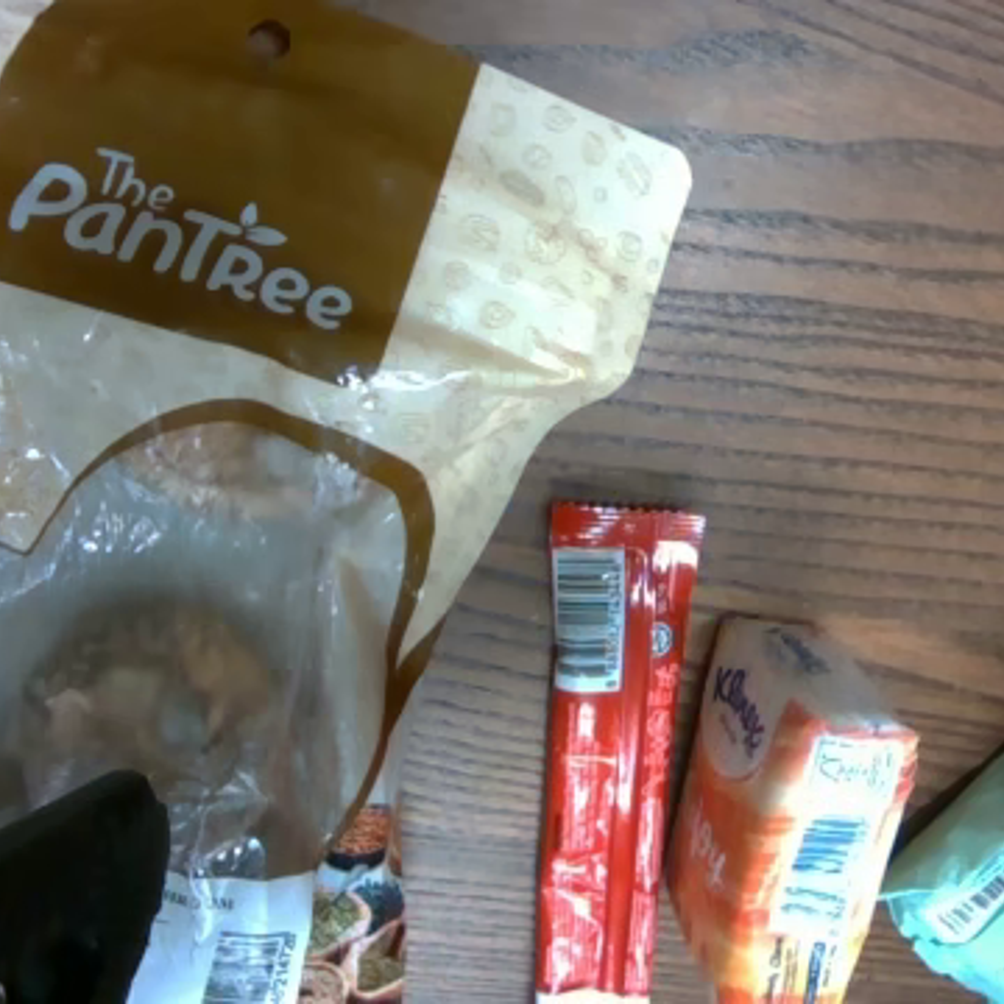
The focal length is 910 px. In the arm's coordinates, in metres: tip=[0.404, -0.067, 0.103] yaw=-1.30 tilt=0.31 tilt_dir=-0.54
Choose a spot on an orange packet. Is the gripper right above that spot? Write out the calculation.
Orange packet: pixel (801, 771)
Where the gripper would land: (507, 539)
Error right in the image ~ 0.049 m
Error up in the image ~ -0.034 m
Image right, in the arm's axes = (cos(yaw), sin(yaw)) = (cos(-1.30), sin(-1.30)) = (0.267, -0.964)
Image up, in the arm's axes = (-sin(yaw), cos(yaw)) = (0.964, 0.267)
Move = error right * image right + error up * image up = 0.049 * (0.267, -0.964) + (-0.034) * (0.964, 0.267) = (-0.020, -0.056) m
New position = tip + move = (0.404, -0.067) + (-0.020, -0.056) = (0.384, -0.123) m
Length of the move = sqrt((-0.020)**2 + (-0.056)**2) = 0.059 m
Lined up (within 0.02 m)? 0.059 >= 0.02, so no
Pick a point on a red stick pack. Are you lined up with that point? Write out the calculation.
Red stick pack: pixel (620, 548)
Where the gripper would land: (507, 539)
Error right in the image ~ 0.023 m
Error up in the image ~ -0.001 m
Image right, in the arm's axes = (cos(yaw), sin(yaw)) = (cos(-1.30), sin(-1.30)) = (0.267, -0.964)
Image up, in the arm's axes = (-sin(yaw), cos(yaw)) = (0.964, 0.267)
Move = error right * image right + error up * image up = 0.023 * (0.267, -0.964) + (-0.001) * (0.964, 0.267) = (0.005, -0.022) m
New position = tip + move = (0.404, -0.067) + (0.005, -0.022) = (0.409, -0.089) m
Length of the move = sqrt(0.005**2 + (-0.022)**2) = 0.023 m
Lined up (within 0.02 m)? 0.023 >= 0.02, so no
